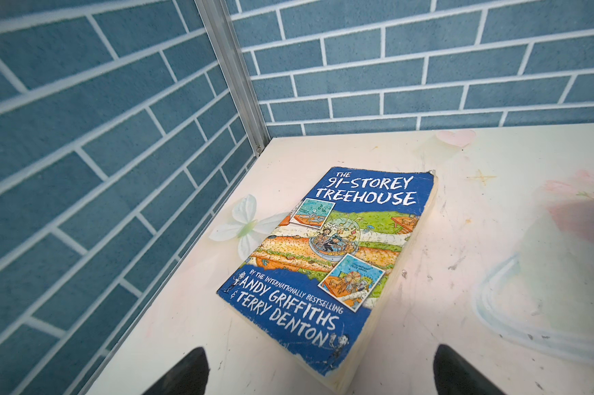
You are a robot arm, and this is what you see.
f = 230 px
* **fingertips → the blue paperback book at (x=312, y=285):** 4 in
